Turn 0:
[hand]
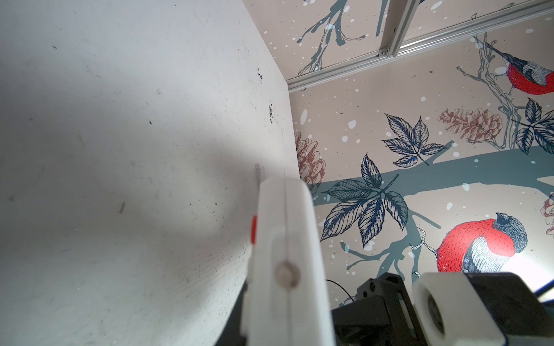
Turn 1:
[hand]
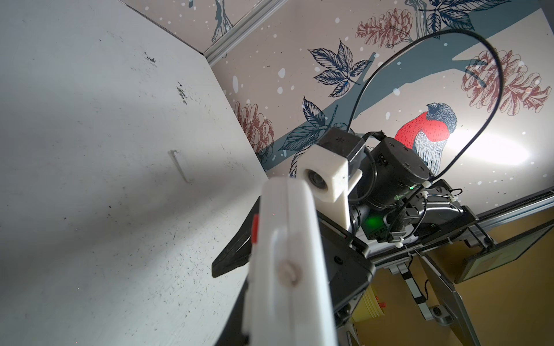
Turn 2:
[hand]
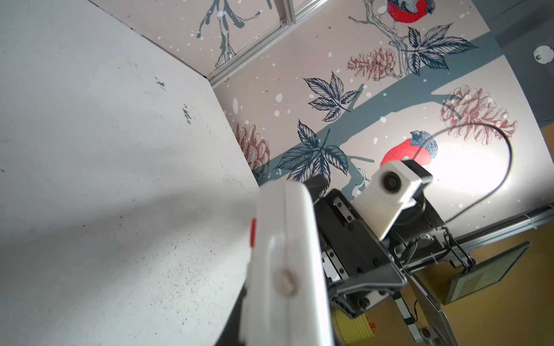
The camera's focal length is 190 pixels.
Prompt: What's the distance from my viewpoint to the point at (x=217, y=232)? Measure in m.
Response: 0.440 m.

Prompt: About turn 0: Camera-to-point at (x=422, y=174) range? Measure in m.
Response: 0.688 m.

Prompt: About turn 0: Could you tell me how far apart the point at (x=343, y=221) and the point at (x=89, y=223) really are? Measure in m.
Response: 0.774 m.

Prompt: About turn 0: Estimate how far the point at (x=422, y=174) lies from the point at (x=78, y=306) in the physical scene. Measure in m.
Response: 0.857 m.

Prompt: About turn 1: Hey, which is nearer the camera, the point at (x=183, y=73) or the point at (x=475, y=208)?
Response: The point at (x=183, y=73).

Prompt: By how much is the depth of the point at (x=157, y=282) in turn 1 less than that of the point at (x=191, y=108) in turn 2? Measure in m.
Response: 0.335 m.

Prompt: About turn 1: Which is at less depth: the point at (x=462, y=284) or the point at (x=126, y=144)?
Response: The point at (x=126, y=144).

